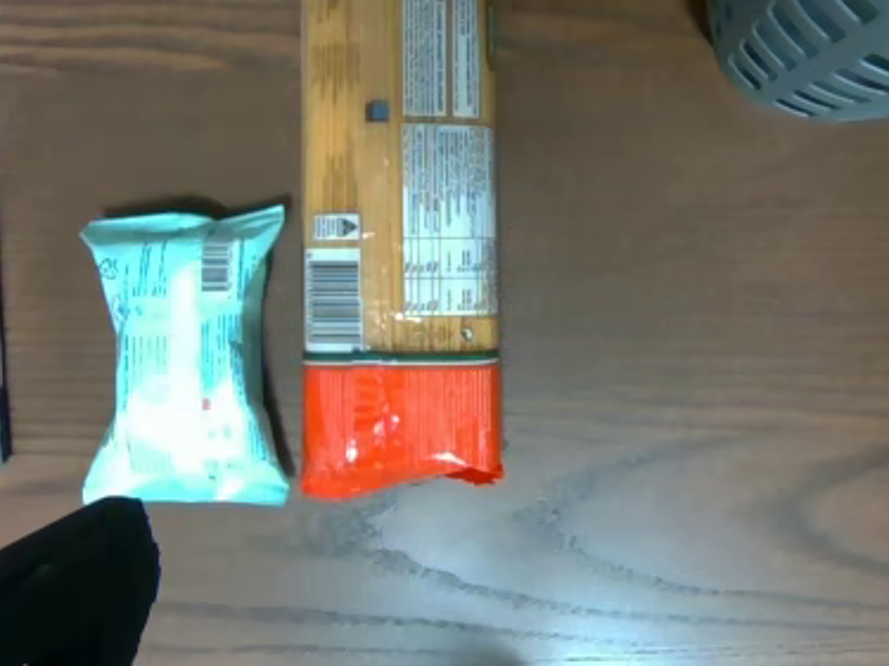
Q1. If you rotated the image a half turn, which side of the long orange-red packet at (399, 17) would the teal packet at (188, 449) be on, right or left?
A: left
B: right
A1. B

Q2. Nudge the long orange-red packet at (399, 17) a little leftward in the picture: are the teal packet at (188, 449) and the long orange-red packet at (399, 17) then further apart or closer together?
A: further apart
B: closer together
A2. B

